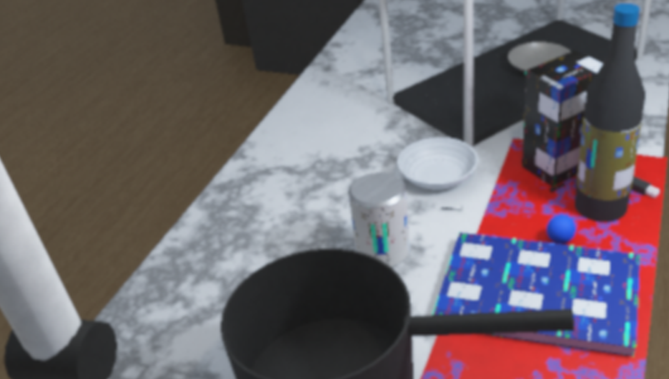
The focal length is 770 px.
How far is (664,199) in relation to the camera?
217.6 cm

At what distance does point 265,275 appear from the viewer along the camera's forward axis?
34.99 inches

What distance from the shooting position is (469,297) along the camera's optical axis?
940 millimetres

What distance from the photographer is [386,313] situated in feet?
2.977

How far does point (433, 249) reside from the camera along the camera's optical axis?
1.046 metres

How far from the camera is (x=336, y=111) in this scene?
4.478 feet

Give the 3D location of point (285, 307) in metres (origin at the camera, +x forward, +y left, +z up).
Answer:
(0.928, 0.056, -0.140)

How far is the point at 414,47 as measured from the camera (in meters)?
1.534

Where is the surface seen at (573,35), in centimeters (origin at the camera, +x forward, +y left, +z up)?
(147.5, -46.7, 30.1)

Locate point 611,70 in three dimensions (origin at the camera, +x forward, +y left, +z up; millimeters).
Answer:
(932, -345, 149)

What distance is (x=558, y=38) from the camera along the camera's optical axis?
1.470 meters

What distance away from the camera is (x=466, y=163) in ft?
3.863
